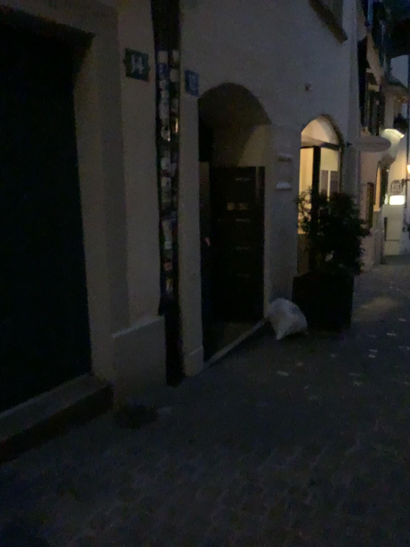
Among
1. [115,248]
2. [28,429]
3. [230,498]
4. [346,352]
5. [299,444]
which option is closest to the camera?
[230,498]

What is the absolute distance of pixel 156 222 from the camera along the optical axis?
3.11m

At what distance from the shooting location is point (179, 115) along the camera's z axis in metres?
3.18

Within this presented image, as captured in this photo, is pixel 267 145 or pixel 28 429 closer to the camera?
pixel 28 429

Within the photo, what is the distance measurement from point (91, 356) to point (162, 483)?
3.37 feet

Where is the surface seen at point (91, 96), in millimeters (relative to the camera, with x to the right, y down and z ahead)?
(-641, -977, 2607)

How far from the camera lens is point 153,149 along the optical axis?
2998mm

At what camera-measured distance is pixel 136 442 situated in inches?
98.7

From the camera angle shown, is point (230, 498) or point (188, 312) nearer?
point (230, 498)

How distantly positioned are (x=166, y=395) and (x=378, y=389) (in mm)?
1642

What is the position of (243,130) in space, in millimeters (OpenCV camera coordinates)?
(420, -1463, 4879)

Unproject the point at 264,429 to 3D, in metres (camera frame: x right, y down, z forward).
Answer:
(0.36, 0.97, 2.74)

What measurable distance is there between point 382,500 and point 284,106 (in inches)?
156

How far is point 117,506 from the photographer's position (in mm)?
1976

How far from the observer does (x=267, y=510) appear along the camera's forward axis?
200 cm

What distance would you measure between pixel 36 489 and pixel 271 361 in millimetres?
2468

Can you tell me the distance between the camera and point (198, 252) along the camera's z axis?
3.58 metres

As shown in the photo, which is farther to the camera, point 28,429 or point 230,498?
point 28,429

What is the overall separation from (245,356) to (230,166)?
2055 millimetres

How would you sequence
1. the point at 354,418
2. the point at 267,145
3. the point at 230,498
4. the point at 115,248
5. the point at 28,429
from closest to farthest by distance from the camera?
the point at 230,498
the point at 28,429
the point at 115,248
the point at 354,418
the point at 267,145

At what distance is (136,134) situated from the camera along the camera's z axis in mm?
2857

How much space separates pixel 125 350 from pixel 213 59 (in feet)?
7.58

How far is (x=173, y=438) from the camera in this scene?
2.57 m
